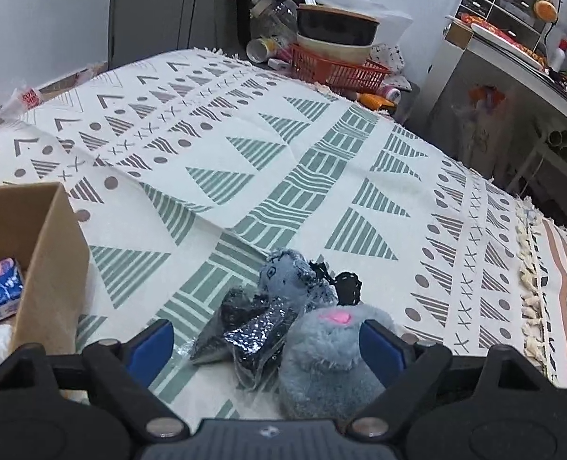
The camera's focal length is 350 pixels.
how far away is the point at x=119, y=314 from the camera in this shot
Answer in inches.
9.6 in

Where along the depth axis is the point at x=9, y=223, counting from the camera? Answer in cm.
21.1 cm

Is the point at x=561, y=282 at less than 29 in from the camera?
Yes

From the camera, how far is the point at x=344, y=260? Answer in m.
0.322 m

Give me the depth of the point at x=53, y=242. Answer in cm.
18.5 cm

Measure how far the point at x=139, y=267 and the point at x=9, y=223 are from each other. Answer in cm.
11.9 cm

